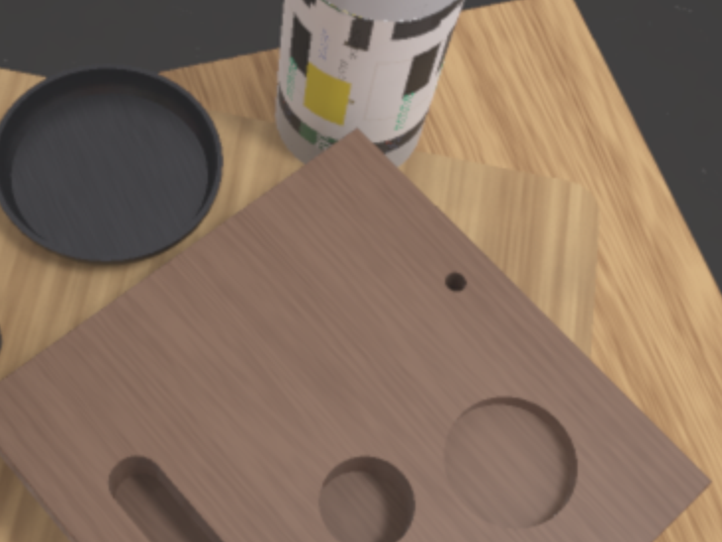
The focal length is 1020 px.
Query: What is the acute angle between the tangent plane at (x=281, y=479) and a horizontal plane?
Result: approx. 0°
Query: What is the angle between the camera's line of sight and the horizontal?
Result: approx. 62°
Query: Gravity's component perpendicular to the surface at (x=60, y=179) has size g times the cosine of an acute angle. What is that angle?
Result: approx. 0°
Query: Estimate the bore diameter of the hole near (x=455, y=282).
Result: approx. 0.007 m
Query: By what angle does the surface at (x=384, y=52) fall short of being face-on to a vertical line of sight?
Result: approx. 90°
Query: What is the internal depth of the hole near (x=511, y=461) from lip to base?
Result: approx. 0.007 m
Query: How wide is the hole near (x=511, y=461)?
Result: approx. 0.040 m
